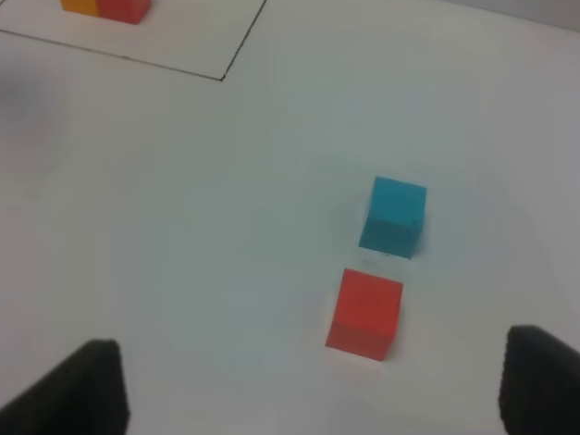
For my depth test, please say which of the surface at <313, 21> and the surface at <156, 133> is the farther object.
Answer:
surface at <313, 21>
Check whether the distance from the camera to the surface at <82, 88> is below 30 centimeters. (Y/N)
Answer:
N
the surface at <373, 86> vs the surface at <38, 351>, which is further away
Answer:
surface at <373, 86>
